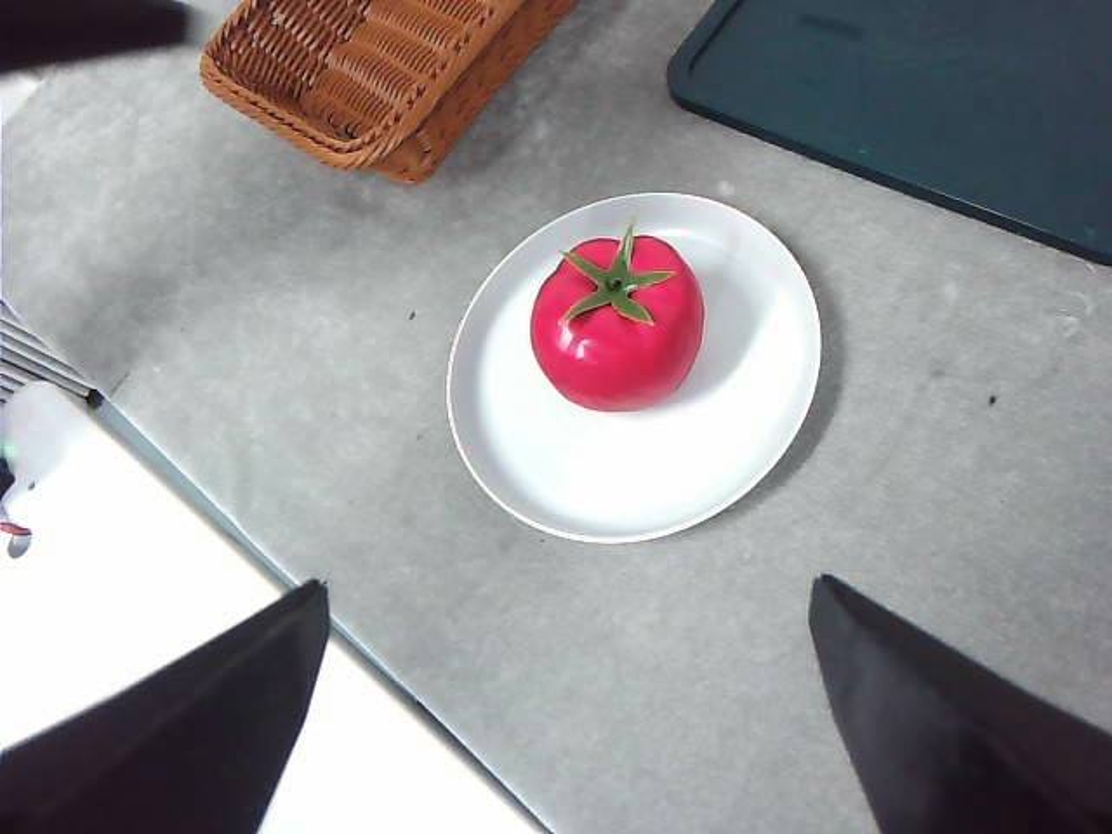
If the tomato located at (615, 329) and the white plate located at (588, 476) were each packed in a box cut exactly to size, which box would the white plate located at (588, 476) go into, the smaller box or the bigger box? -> the bigger box
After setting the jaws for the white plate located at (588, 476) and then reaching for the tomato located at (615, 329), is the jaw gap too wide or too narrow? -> too wide
